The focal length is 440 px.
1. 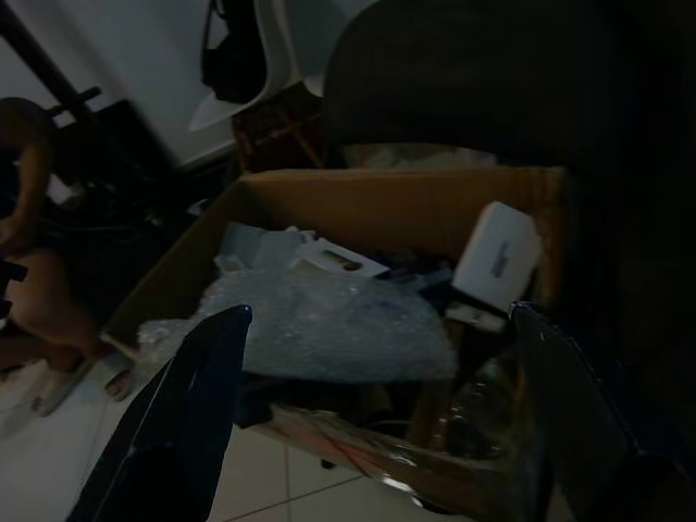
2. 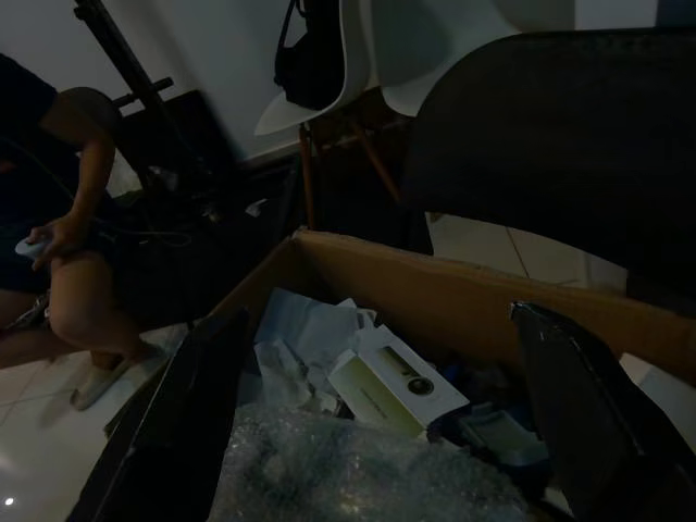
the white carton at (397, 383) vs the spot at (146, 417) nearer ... spot at (146, 417)
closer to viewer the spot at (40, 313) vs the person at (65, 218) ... person at (65, 218)
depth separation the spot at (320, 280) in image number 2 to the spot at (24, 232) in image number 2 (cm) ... 53.8
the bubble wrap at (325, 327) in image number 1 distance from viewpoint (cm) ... 39.9
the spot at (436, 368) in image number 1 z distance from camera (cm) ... 36.3
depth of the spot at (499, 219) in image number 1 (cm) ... 47.4
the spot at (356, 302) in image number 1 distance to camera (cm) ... 42.8
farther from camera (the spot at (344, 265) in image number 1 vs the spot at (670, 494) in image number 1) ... spot at (344, 265) in image number 1
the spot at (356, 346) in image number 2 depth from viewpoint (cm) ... 49.4
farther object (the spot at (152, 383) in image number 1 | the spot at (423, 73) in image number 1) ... spot at (423, 73) in image number 1
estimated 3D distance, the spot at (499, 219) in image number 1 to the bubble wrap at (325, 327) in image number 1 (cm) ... 22.2
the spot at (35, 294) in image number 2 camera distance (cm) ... 119.7
